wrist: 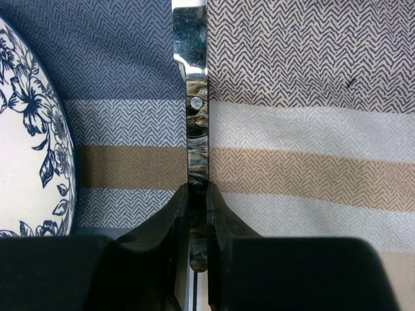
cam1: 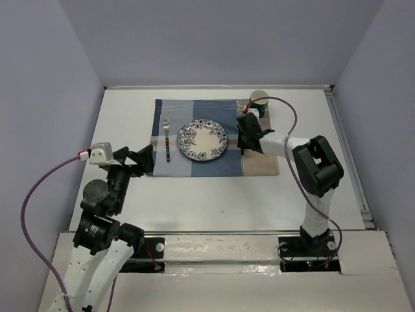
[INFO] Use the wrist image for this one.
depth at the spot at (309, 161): 14 centimeters.
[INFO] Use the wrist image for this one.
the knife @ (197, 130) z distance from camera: 13 centimeters.
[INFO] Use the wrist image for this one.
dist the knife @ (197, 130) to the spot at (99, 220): 9 centimeters.
